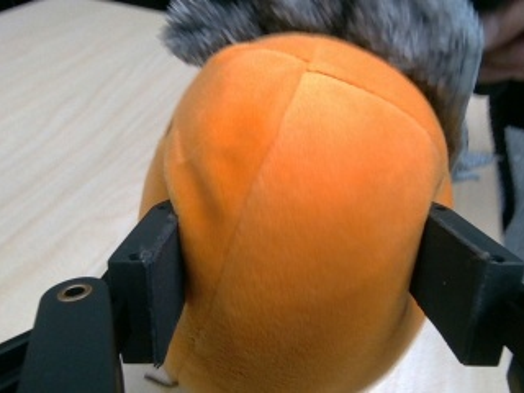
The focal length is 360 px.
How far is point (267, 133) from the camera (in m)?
0.076
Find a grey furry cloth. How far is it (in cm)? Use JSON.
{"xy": [420, 33], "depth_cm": 12.1}
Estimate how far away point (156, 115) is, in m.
0.317
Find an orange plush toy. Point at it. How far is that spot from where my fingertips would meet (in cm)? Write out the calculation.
Where the fingertips would meet: at (295, 220), depth ≈ 11.4 cm
Orange plush toy: at (300, 171), depth ≈ 7.4 cm
Ahead = object depth - fingertip depth = 7.4 - 11.4 = -4.0 cm
Right of the fingertips ≈ -0.2 cm
Down from the fingertips ≈ -1.3 cm
Straight-line distance = √(ahead² + right² + down²) = √((-4.0)² + (-0.2)² + (-1.3)²) = 4.2 cm
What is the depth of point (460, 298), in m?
0.074
